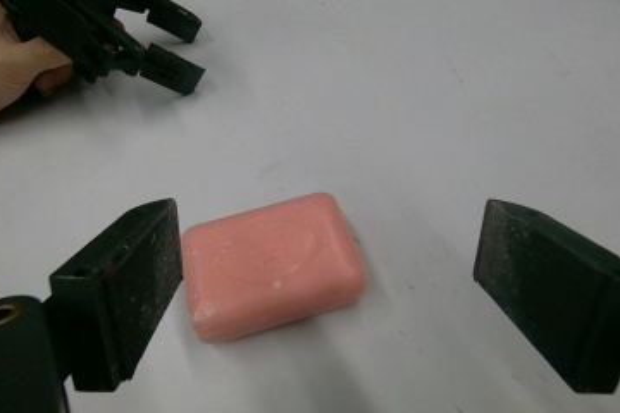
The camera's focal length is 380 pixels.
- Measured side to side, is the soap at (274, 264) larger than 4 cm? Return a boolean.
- True
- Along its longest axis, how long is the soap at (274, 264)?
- 7.5 cm.
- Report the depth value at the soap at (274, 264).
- 16.0 cm.
